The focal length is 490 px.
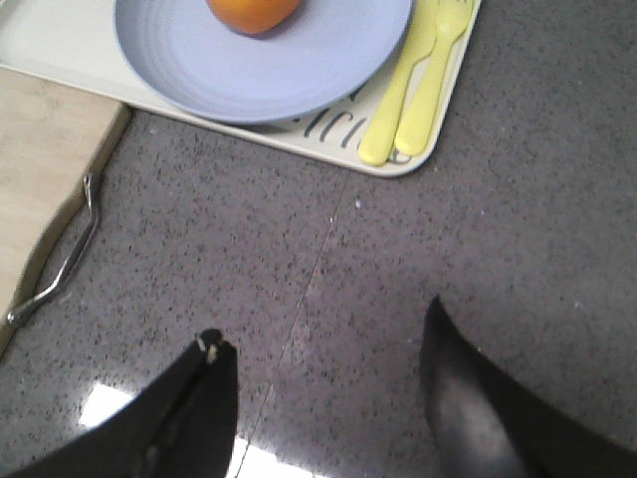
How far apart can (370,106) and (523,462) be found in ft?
1.06

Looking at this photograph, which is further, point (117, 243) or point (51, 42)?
point (51, 42)

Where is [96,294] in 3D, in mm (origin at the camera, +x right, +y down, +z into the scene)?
(-146, 45, 330)

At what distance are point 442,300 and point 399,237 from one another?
0.05 metres

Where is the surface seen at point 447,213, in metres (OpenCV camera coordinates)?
(0.090, -0.009, 0.333)

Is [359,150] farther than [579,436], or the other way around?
[359,150]

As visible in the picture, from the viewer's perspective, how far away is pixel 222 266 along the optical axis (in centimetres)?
33.0

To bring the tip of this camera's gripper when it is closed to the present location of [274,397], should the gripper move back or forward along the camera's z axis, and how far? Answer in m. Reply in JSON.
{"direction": "forward", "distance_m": 0.183}

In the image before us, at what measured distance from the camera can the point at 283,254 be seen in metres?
0.33

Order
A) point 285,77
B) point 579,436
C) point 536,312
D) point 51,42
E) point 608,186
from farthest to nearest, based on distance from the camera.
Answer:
point 51,42
point 285,77
point 608,186
point 536,312
point 579,436

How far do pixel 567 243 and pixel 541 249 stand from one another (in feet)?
0.06

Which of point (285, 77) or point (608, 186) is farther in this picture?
point (285, 77)

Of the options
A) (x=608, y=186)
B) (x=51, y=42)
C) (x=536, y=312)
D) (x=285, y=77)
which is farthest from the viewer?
(x=51, y=42)

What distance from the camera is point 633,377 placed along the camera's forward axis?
0.29 meters

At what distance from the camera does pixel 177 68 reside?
0.39 m

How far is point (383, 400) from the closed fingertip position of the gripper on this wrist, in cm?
19.6

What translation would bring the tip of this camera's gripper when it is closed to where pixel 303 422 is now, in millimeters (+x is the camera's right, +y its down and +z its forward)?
(-10, 84, 177)

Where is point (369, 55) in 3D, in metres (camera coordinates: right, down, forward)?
(0.041, -0.130, 0.373)

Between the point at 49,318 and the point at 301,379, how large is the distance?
0.17 m

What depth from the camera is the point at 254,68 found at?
0.38 metres

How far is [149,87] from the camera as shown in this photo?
0.35 metres

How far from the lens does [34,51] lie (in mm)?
400

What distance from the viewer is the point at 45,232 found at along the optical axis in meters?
0.33

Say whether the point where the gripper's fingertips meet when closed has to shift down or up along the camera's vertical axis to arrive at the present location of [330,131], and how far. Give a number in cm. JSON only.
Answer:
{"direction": "up", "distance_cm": 10.1}

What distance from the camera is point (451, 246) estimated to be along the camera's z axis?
0.33 m

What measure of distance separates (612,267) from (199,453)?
30.7cm

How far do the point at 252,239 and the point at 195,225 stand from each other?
42mm
